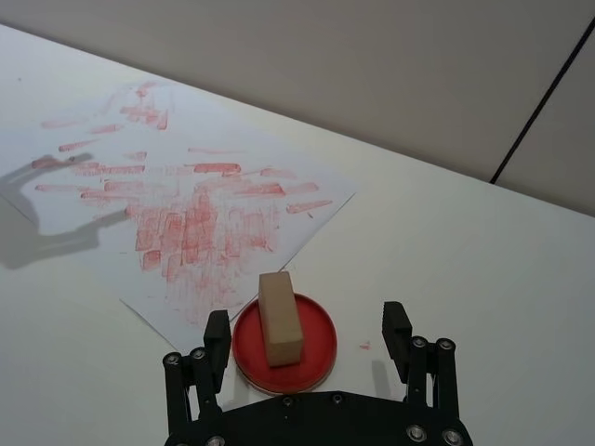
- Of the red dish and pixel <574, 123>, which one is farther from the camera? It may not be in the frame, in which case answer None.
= pixel <574, 123>
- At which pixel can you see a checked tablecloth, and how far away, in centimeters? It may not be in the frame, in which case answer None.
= None
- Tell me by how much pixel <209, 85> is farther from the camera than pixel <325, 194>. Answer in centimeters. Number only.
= 10.8
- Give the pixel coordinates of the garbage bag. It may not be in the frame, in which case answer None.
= None
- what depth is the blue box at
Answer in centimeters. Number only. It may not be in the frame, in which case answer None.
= None
